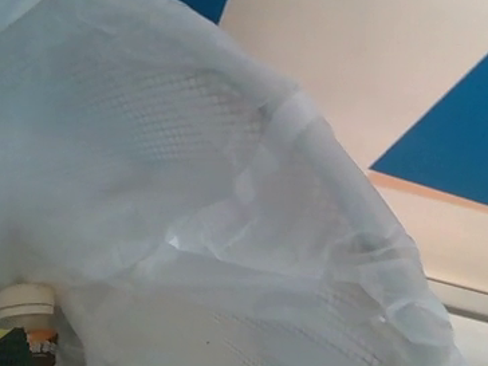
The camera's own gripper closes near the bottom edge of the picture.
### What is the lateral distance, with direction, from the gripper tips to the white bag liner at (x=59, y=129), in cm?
8.1 centimetres to the left, roughly.

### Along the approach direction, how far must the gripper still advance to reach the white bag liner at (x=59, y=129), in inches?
Approx. 4.1 inches.

